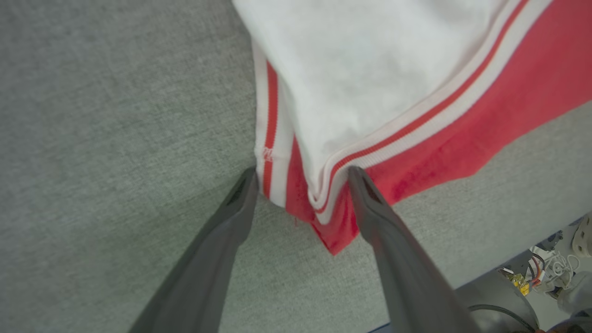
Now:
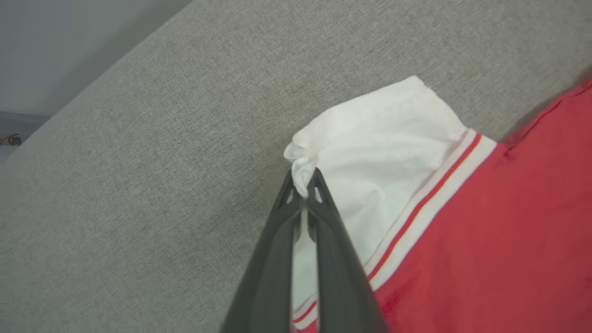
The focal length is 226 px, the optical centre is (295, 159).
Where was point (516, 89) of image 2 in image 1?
out of view
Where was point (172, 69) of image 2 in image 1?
out of view
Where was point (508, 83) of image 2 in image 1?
out of view
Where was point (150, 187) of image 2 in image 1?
out of view
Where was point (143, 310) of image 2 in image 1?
out of view
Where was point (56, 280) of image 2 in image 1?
out of view
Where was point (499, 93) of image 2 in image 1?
out of view
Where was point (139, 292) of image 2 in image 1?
out of view
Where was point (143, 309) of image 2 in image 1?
out of view
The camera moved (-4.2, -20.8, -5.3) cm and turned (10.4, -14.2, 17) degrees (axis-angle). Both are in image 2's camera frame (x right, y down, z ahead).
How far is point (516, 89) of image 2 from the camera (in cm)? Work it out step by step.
In image 1: out of view, so can't triangulate
Depth by eye: about 12.4 cm
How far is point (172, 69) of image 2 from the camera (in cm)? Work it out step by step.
In image 1: out of view, so can't triangulate
Depth by eye: about 13.5 cm
